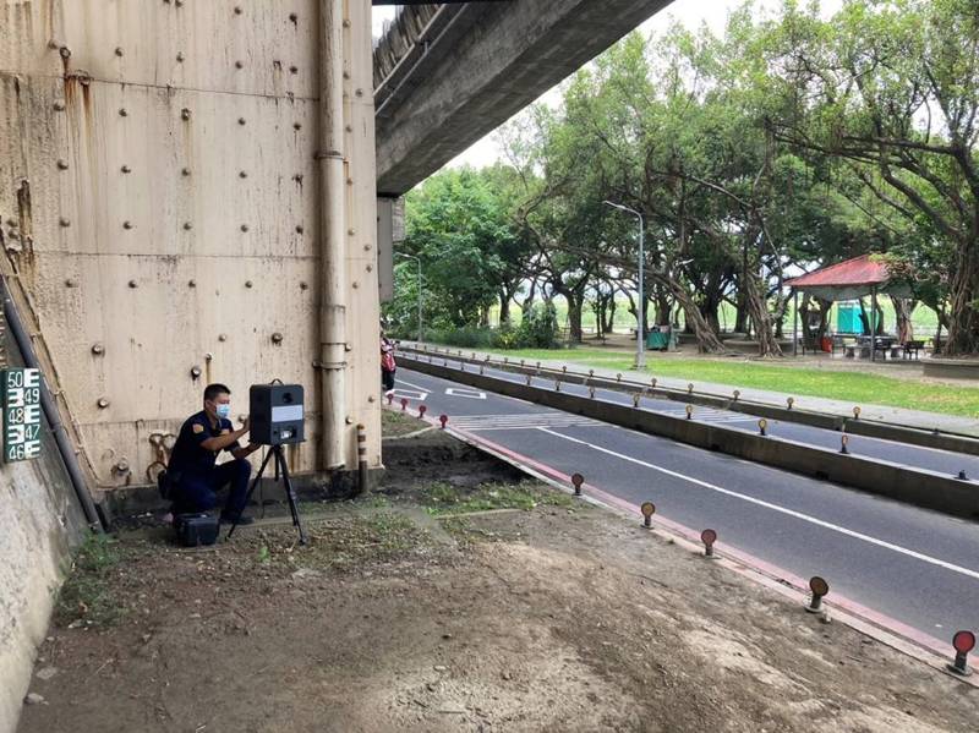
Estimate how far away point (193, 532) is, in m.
6.350
